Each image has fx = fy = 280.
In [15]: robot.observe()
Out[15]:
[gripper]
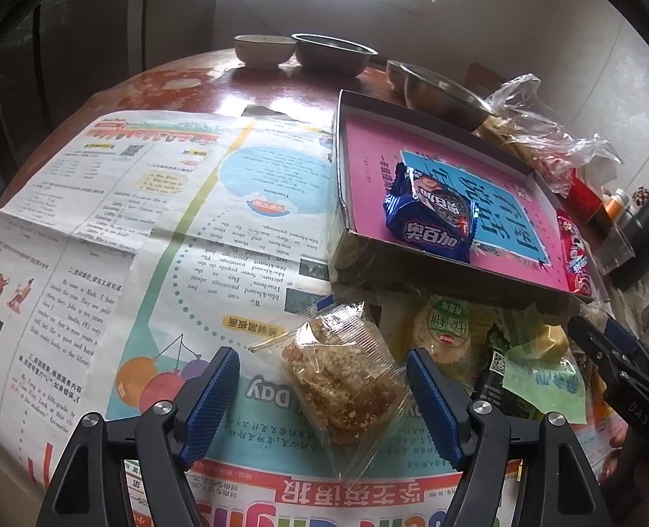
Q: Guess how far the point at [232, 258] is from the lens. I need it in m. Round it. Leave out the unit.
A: 0.15
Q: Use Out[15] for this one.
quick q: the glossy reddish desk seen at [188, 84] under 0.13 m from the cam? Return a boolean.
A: False
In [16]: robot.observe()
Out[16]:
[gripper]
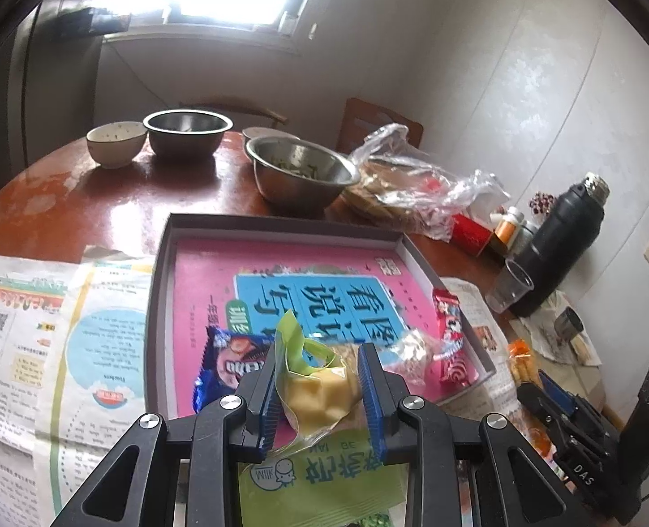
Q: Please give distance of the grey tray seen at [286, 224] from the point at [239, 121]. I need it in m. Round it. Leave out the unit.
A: 1.04
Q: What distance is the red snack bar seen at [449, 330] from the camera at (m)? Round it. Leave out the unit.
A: 0.25
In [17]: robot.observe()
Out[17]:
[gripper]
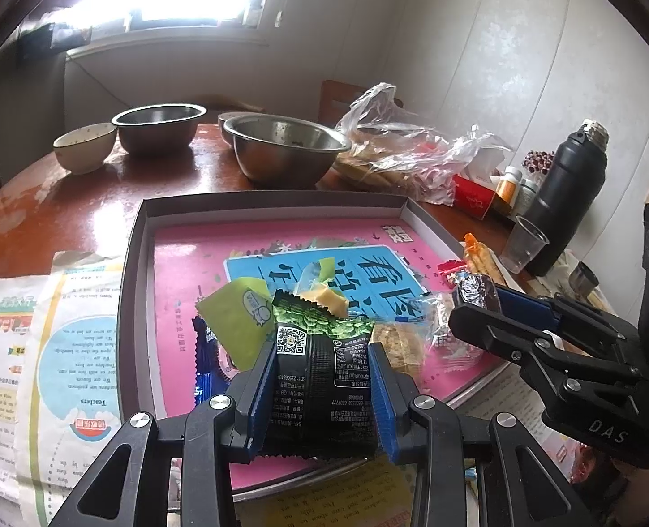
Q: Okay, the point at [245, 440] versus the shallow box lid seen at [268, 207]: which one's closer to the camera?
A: point at [245, 440]
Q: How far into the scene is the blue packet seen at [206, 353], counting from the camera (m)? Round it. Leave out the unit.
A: 0.12
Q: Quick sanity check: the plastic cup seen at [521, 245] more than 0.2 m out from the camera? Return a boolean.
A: True
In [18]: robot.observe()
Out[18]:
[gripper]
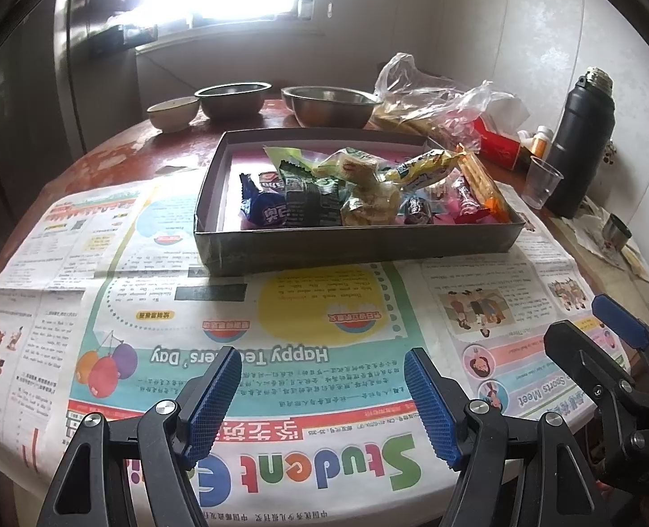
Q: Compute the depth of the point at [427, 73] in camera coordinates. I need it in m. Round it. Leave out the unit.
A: 1.06
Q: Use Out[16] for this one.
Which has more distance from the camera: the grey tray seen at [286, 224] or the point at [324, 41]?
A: point at [324, 41]
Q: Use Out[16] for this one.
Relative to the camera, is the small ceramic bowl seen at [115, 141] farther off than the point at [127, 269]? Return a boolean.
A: True
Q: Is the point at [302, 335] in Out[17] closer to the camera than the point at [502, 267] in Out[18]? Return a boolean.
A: True
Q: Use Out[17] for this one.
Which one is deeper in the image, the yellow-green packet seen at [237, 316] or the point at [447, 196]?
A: point at [447, 196]
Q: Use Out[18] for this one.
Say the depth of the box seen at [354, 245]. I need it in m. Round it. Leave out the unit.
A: 0.20
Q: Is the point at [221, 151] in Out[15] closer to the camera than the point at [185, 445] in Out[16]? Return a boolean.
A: False
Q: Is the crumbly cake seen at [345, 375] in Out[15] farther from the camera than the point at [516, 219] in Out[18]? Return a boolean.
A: False
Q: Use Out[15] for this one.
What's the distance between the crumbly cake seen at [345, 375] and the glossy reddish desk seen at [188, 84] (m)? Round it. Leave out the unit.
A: 0.43
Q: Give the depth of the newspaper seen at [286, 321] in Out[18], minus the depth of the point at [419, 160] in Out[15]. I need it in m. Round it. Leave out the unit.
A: -0.08
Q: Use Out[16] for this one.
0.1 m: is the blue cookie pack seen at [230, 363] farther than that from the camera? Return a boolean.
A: True
